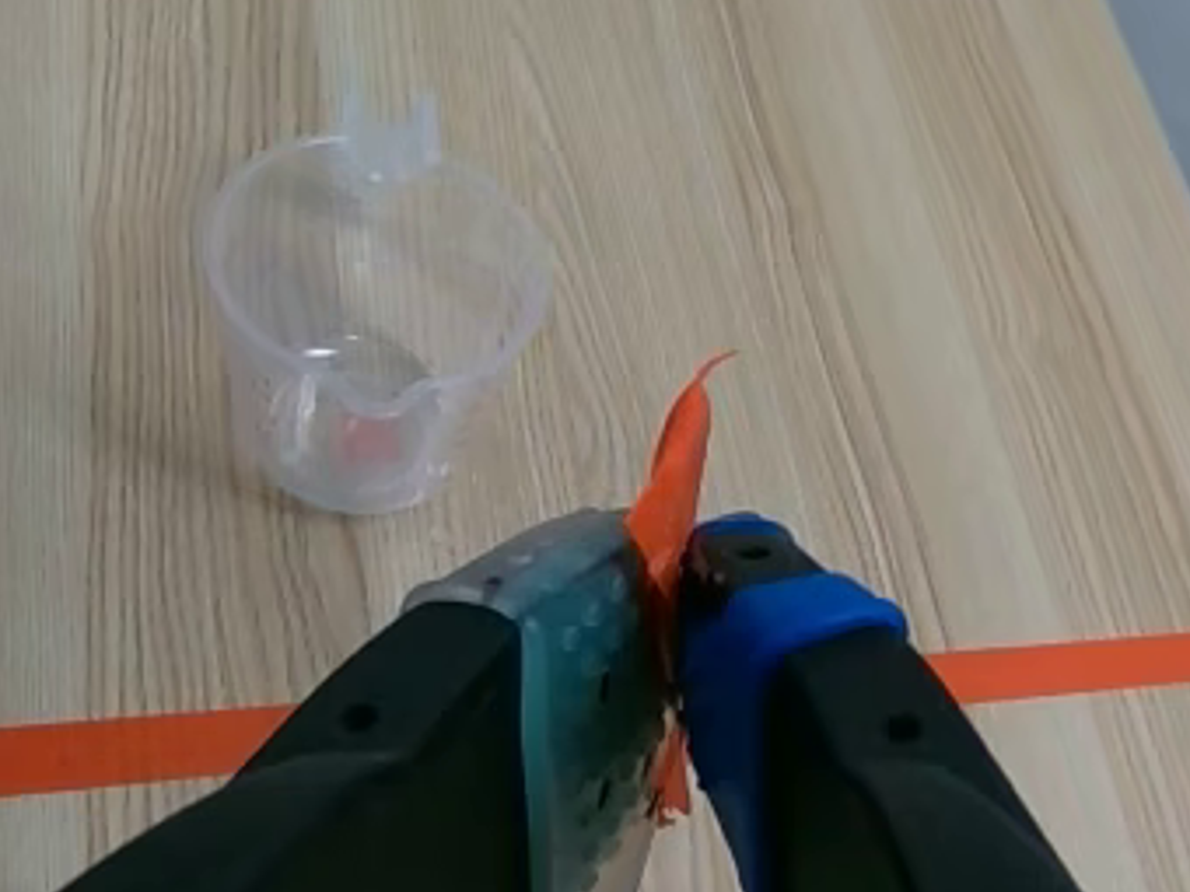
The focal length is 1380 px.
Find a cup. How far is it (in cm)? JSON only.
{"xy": [376, 271], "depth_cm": 48.6}
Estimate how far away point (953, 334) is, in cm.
56.9
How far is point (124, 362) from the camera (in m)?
0.439
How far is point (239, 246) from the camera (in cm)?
40.4
